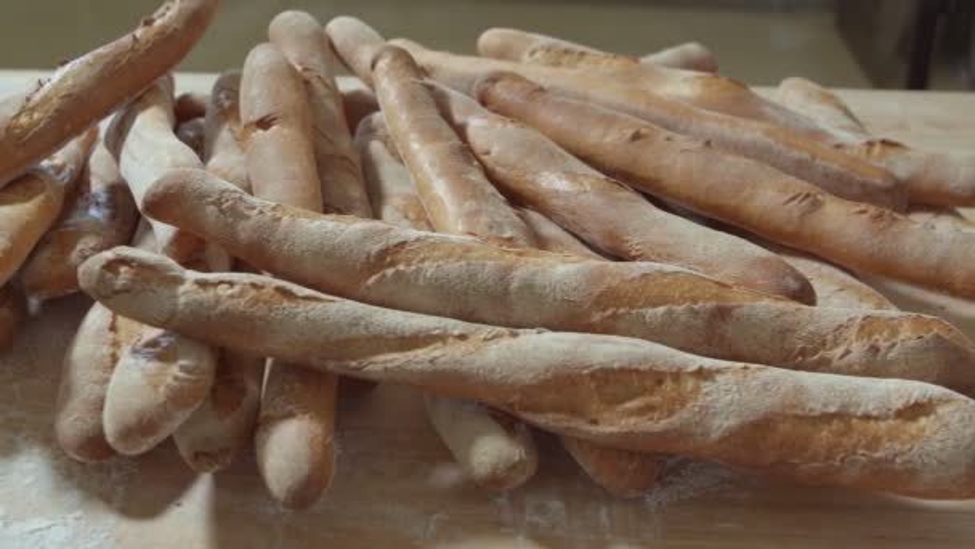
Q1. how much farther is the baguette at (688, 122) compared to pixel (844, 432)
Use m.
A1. 0.4 metres

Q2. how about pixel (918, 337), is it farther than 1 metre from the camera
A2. yep

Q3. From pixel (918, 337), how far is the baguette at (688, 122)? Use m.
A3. 0.4 metres

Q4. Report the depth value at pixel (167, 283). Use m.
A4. 1.3 metres

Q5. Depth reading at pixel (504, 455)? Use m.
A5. 1.3 metres

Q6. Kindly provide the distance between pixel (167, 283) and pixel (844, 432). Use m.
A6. 0.5 metres

